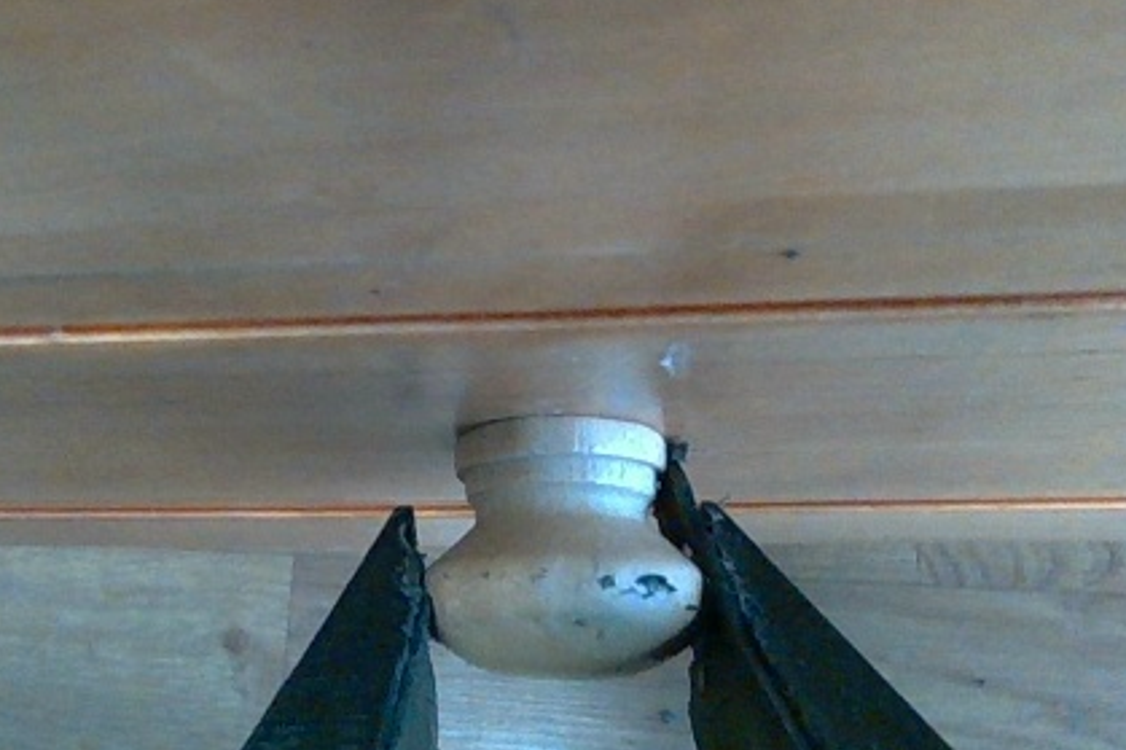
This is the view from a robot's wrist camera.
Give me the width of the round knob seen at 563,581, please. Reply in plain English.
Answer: My estimate is 1.8 centimetres.
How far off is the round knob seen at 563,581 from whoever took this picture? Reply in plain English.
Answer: Its depth is about 8.4 centimetres.
